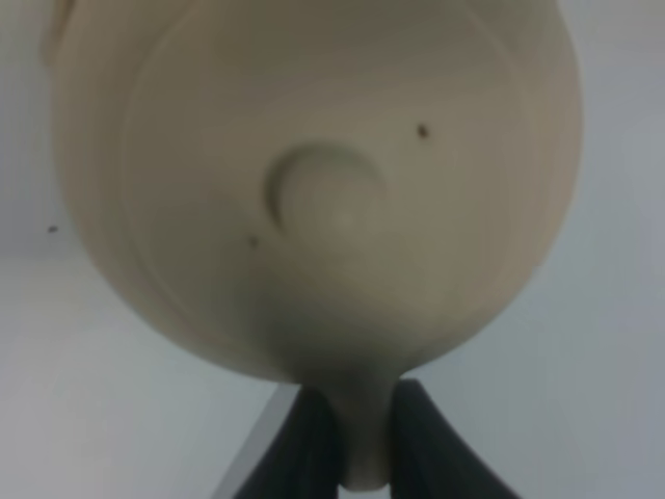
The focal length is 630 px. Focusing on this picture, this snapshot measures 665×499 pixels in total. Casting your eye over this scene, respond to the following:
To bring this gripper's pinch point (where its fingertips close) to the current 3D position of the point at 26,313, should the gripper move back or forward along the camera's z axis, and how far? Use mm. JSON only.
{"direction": "forward", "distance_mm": 98}

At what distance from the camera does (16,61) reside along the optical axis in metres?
0.162

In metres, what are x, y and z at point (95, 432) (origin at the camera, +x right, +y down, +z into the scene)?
(-0.111, 0.084, 0.295)

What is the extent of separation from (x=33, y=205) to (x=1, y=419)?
97 millimetres

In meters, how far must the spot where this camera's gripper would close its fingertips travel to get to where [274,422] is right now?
0.357

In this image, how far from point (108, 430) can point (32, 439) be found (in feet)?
0.145

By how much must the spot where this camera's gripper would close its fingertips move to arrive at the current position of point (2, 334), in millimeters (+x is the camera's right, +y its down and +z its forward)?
(-115, -2, 96)

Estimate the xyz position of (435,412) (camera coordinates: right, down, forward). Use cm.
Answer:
(1.6, 2.5, 9.9)

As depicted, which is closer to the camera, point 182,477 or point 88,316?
point 88,316

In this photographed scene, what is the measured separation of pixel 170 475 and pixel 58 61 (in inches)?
11.22

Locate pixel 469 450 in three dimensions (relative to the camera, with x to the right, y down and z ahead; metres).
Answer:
(0.019, 0.028, 0.089)

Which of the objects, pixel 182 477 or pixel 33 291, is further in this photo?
pixel 182 477

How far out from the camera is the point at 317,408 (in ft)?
0.342

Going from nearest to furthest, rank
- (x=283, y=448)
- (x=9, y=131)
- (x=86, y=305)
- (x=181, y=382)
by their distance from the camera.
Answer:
(x=283, y=448) → (x=9, y=131) → (x=86, y=305) → (x=181, y=382)

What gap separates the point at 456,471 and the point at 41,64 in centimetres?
14.8

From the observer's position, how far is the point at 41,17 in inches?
6.32

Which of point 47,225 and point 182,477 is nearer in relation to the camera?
point 47,225

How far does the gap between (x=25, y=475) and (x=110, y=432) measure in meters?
0.041

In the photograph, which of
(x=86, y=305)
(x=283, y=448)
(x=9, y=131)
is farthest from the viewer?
(x=86, y=305)

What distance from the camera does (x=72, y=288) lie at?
8.93 inches

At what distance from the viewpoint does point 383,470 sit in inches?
4.41

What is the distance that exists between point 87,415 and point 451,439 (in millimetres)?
232

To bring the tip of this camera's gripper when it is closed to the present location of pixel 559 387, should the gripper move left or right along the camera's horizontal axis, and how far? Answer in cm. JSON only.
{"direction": "right", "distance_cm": 14.1}

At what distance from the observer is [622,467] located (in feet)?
1.484

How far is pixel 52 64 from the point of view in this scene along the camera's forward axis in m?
0.169

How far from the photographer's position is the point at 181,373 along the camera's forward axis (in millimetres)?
322

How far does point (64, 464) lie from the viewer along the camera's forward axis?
29.0 cm
